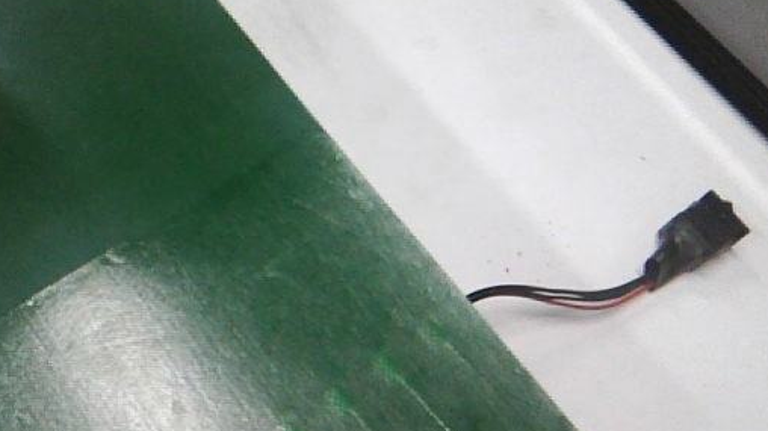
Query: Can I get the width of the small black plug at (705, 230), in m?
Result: 0.019 metres
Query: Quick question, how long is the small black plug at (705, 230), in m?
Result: 0.038 metres
